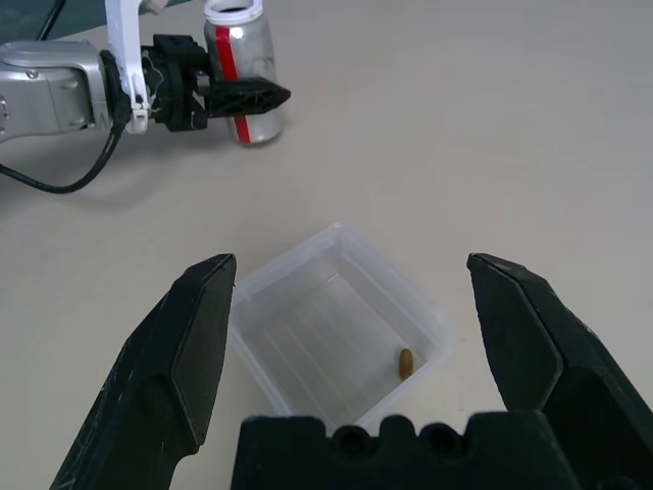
<question>Which is nearest the camera out of pixel <22, 290> and pixel <550, 99>? Reply in plain English.</question>
<answer>The nearer to the camera, of pixel <22, 290> and pixel <550, 99>, is pixel <22, 290>.</answer>
<question>I'm trying to figure out if pixel <587, 152> or the upright bottle at <240, 62> is closer to the camera. Which? Reply in plain English.</question>
<answer>Weighing pixel <587, 152> against the upright bottle at <240, 62> for camera distance, the nearer is the upright bottle at <240, 62>.</answer>
<question>Would you say pixel <604, 449> sits under 200 mm away from the camera? Answer yes or no.</question>
<answer>Yes.</answer>
<question>Work out how far pixel <633, 238> is from the camera's viewpoint. Reply in plain English.</question>
<answer>From the viewpoint of this photo, pixel <633, 238> is 322 mm away.</answer>
